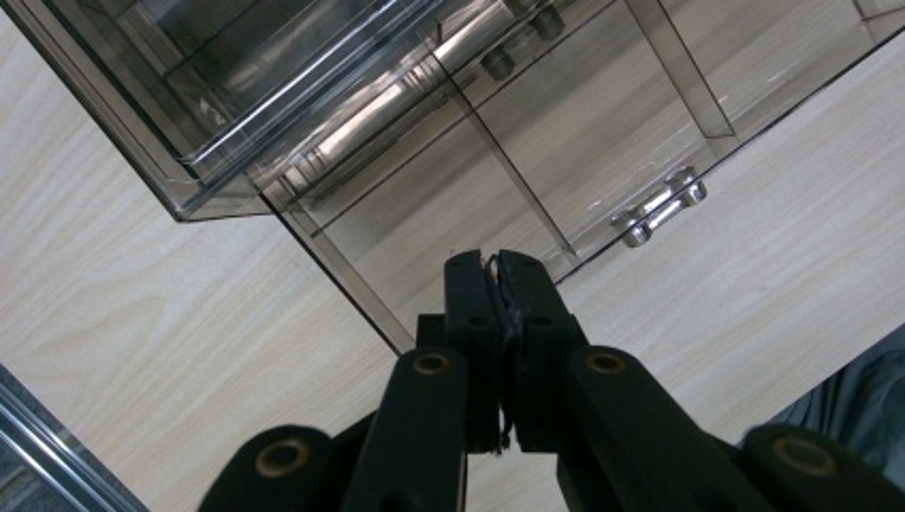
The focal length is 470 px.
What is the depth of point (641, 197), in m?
0.22
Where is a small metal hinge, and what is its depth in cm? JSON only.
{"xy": [679, 195], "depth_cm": 16.8}
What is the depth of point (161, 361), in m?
0.22
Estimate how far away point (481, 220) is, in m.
0.22
